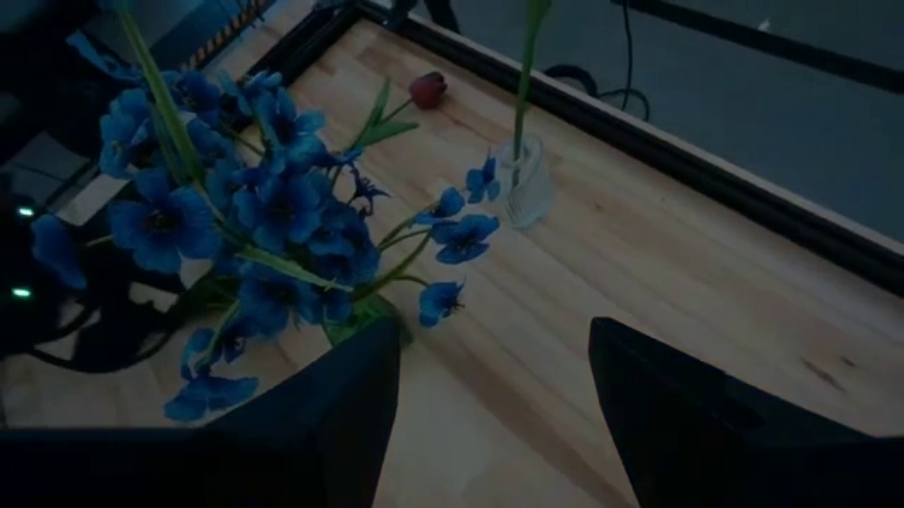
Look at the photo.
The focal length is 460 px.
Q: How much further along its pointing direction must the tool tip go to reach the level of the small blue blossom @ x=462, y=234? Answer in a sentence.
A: The approach-axis offset between the TCP and the small blue blossom @ x=462, y=234 is 15.0 cm.
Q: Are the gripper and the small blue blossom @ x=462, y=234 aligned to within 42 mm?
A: yes
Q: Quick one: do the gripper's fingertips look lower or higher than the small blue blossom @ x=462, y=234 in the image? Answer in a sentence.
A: In the image, the gripper's fingertips appear lower than the small blue blossom @ x=462, y=234.
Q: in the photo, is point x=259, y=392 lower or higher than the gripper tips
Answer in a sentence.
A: Point x=259, y=392 is lower in the photo.
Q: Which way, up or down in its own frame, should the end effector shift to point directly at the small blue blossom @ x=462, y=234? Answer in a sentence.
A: In the gripper frame, pointing straight at the small blue blossom @ x=462, y=234 requires the gripper to move down.
